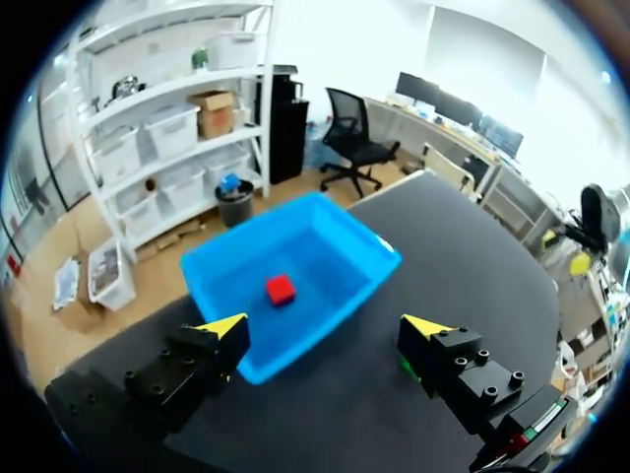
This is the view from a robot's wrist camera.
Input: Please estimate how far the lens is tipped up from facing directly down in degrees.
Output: 44 degrees
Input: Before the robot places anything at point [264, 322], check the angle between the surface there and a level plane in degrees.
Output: 2 degrees
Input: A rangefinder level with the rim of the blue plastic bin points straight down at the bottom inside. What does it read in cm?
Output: 7.0 cm
